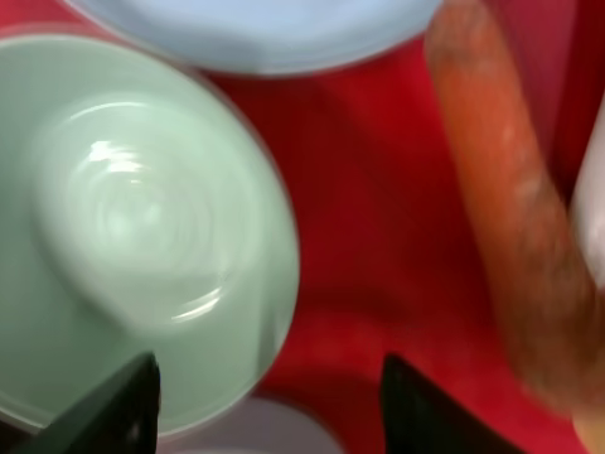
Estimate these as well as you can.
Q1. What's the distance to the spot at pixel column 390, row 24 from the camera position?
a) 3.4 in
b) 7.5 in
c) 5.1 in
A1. c)

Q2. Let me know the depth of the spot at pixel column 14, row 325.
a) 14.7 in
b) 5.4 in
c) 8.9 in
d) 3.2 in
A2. b)

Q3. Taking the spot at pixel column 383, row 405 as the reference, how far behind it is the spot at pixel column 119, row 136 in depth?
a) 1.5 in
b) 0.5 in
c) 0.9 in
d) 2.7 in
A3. a)

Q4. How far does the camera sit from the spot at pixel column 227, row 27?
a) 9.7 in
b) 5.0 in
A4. b)

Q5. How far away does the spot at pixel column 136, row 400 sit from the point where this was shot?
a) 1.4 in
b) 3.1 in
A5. b)

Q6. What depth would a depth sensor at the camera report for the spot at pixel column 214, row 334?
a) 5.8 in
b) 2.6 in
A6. a)

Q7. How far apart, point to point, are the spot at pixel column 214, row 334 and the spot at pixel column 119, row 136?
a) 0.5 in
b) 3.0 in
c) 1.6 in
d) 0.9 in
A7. b)

